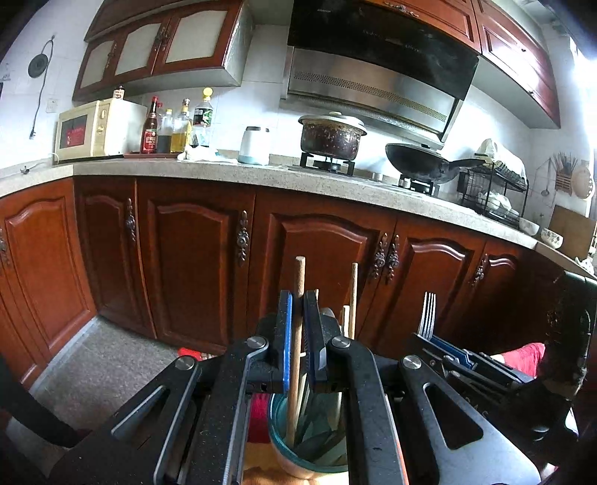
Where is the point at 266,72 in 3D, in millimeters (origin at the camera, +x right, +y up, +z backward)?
(-150, 893, -953)

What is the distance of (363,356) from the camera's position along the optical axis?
0.222 ft

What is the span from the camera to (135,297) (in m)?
0.743

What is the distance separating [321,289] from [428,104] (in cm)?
103.5

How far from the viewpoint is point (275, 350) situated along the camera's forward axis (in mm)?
76

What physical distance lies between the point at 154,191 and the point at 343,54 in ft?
3.114

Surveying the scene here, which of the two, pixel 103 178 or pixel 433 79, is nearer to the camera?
pixel 103 178

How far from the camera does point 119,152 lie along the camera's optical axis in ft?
2.684

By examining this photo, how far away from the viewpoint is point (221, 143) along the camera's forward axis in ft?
3.529

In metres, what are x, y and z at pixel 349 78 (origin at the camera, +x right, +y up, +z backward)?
(0.250, 0.766, -0.846)

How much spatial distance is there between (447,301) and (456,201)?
29.73 inches

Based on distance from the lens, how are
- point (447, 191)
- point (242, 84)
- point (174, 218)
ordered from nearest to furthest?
point (174, 218) → point (242, 84) → point (447, 191)

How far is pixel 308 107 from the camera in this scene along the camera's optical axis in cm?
100.6

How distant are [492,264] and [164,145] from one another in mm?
1442

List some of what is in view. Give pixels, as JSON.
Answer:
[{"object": "round brown wooden chopstick", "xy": [297, 325]}, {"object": "teal-rimmed glass cup", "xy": [299, 461]}]

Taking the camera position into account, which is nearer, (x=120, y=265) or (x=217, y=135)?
(x=120, y=265)

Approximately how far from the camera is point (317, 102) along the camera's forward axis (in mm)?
959

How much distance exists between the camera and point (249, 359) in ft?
0.223
